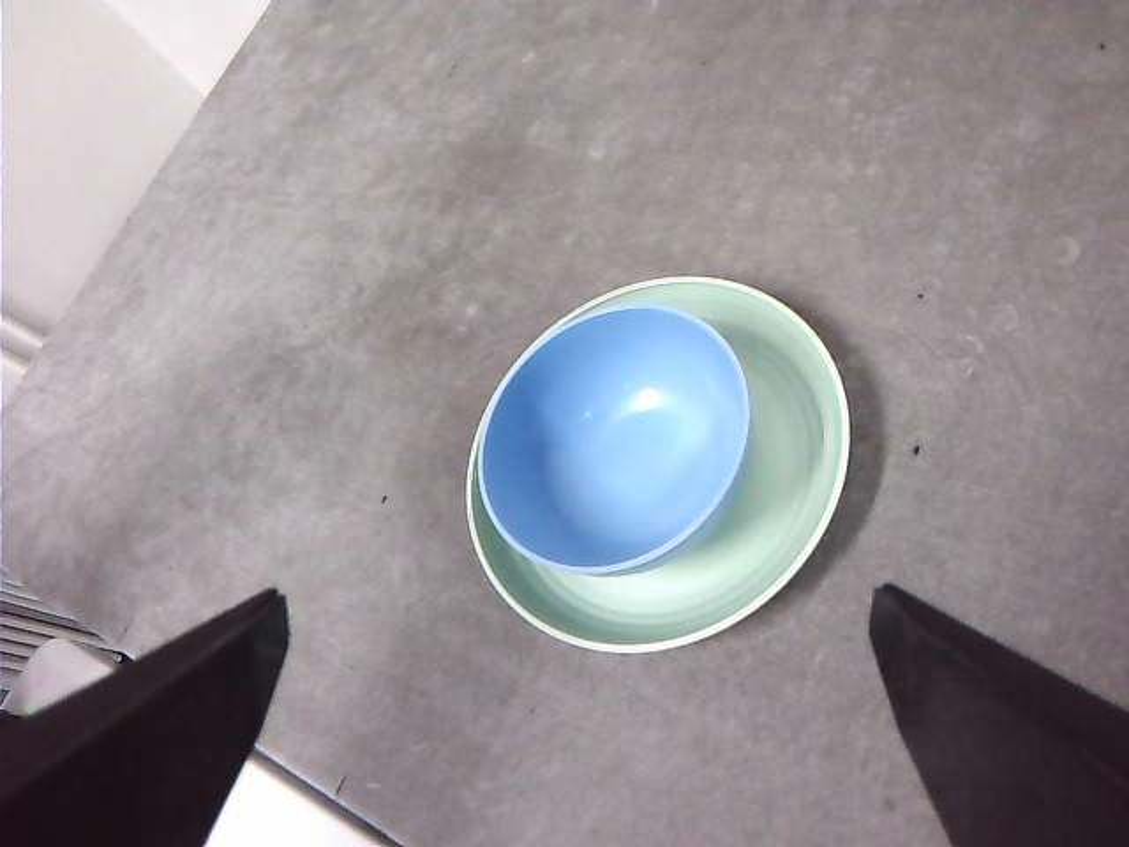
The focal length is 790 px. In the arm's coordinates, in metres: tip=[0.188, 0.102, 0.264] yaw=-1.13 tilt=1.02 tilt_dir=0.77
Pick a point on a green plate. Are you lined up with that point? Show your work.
Green plate: pixel (715, 581)
Where the gripper would land if it went straight down: (871, 804)
Gap right in the image ≈ -0.050 m
Gap up in the image ≈ 0.095 m
Image right, in the arm's axes = (cos(yaw), sin(yaw)) = (cos(-1.13), sin(-1.13)) = (0.427, -0.904)
Image up, in the arm's axes = (-sin(yaw), cos(yaw)) = (0.904, 0.427)
Move = gap right × image right + gap up × image up = -0.050 × (0.427, -0.904) + 0.095 × (0.904, 0.427) = (0.065, 0.086) m
Target = tip + move = (0.188, 0.102) + (0.065, 0.086) = (0.253, 0.188) m
Length of the move = √(0.065² + 0.086²) = 0.108 m
Lined up (within 0.02 m)? 0.108 ≥ 0.02, so no
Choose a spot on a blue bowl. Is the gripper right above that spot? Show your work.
Blue bowl: pixel (618, 424)
Where the gripper would land if it went straight down: (871, 804)
Gap right in the image ≈ -0.093 m
Gap up in the image ≈ 0.185 m
Image right, in the arm's axes = (cos(yaw), sin(yaw)) = (cos(-1.13), sin(-1.13)) = (0.427, -0.904)
Image up, in the arm's axes = (-sin(yaw), cos(yaw)) = (0.904, 0.427)
Move = gap right × image right + gap up × image up = -0.093 × (0.427, -0.904) + 0.185 × (0.904, 0.427) = (0.128, 0.163) m
Target = tip + move = (0.188, 0.102) + (0.128, 0.163) = (0.316, 0.265) m
Length of the move = √(0.128² + 0.163²) = 0.207 m
Lined up (within 0.02 m)? 0.207 ≥ 0.02, so no
